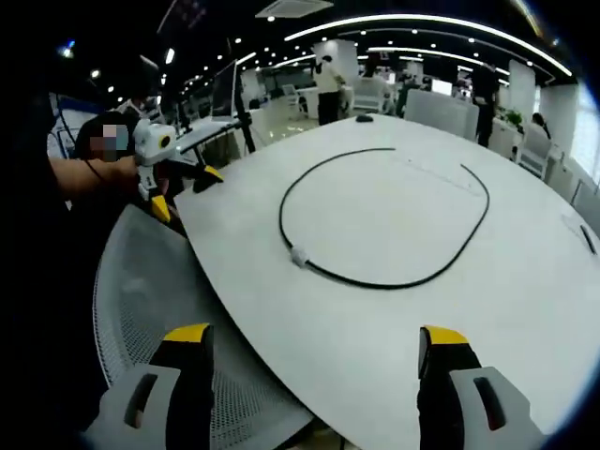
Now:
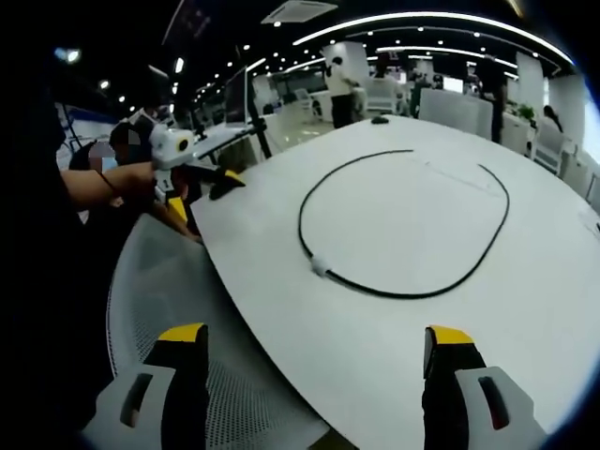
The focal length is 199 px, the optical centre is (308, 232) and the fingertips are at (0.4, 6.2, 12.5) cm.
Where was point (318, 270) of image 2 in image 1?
[298, 260]
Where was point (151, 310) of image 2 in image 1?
[137, 303]
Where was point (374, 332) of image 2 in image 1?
[353, 321]
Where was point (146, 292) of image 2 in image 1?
[132, 284]
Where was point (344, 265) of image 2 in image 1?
[324, 256]
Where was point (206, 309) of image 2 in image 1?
[191, 302]
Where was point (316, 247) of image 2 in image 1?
[296, 238]
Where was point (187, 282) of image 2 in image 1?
[171, 273]
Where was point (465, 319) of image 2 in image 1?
[442, 311]
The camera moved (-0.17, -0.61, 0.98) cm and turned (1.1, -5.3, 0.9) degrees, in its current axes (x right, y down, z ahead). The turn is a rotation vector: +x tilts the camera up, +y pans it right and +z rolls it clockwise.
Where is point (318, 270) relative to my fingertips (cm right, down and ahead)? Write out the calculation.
Match in image 1: (298, 260)
Lens distortion: small
Without the rotation = (298, 260) rotated by (-1.1, 5.3, -0.9) degrees = (317, 264)
Disparity in y = 264 − 270 = -6 px, too small to triangulate
Estimated depth ≈ 29.9 cm
Right of the camera = (x − centre x) × depth / focal length = (318 − 308) × 29.9 / 199 = 1.5 cm
Down from the camera = (y − centre y) × depth / focal length = (270 − 232) × 29.9 / 199 = 5.7 cm
From the fingertips = (right, down, depth) − fingertips = (1.5, 5.7, 29.9) − (0.4, 6.2, 12.5) = (1.1, -0.5, 17.4) cm
If I closed now, would that point be between the fingertips? no
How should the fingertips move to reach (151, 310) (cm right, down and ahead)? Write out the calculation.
Match in image 1: (137, 303)
Lens distortion: too large to triangulate
Estimated depth ≈ 18.6 cm
Right of the camera ≈ -20.9 cm
Down from the camera ≈ 10.4 cm
From the fingertips = (right, down, depth) − fingertips = (-20.9, 10.4, 18.6) − (0.4, 6.2, 12.5) = (-21.3, 4.2, 6.1) cm
If I closed now, would that point be between the fingertips? no
